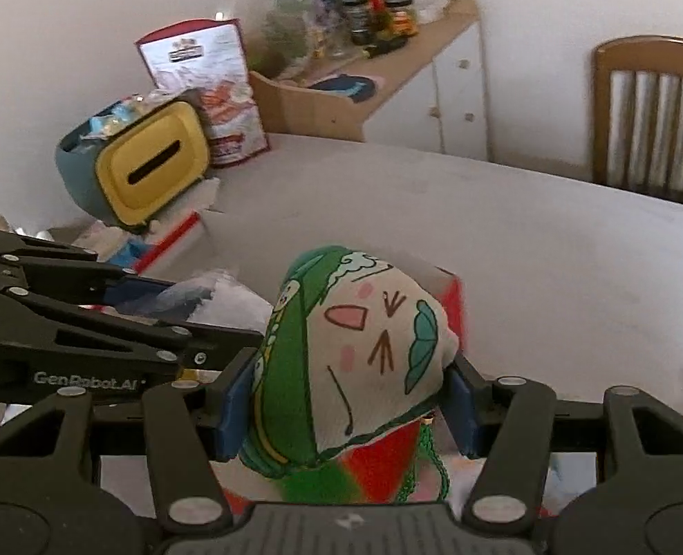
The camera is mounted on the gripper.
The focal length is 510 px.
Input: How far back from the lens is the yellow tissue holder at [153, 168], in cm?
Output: The yellow tissue holder at [153, 168] sits about 66.5cm away.
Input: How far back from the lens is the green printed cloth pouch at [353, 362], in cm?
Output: The green printed cloth pouch at [353, 362] sits about 11.6cm away.
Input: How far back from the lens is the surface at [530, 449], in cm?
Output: The surface at [530, 449] sits about 7.2cm away.
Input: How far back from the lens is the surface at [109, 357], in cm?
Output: The surface at [109, 357] sits about 14.5cm away.
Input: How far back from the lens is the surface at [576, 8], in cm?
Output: The surface at [576, 8] sits about 96.0cm away.
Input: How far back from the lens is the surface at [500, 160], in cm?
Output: The surface at [500, 160] sits about 134.5cm away.
